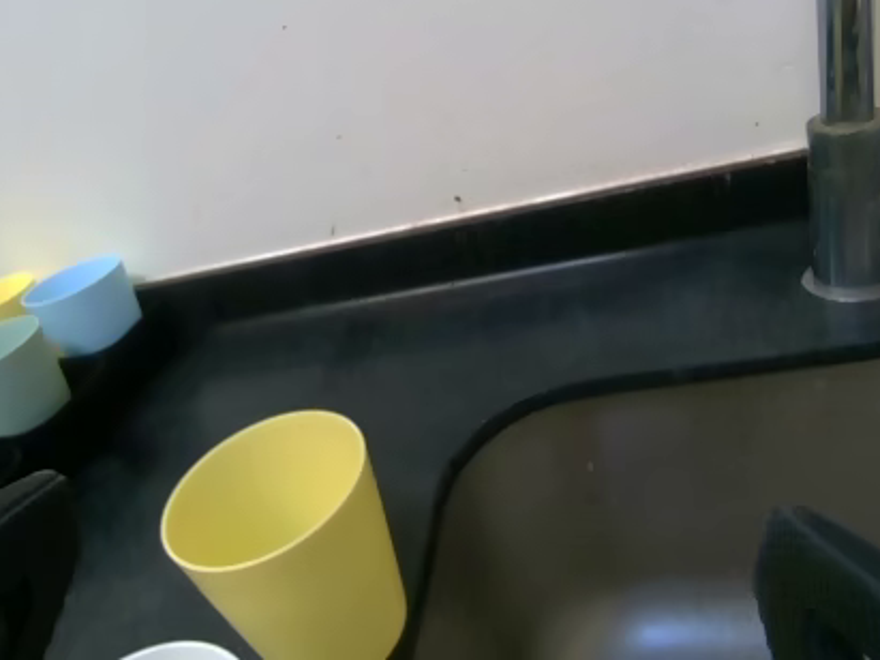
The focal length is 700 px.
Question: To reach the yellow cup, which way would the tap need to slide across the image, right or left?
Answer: Left.

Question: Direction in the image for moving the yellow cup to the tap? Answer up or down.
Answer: Up.

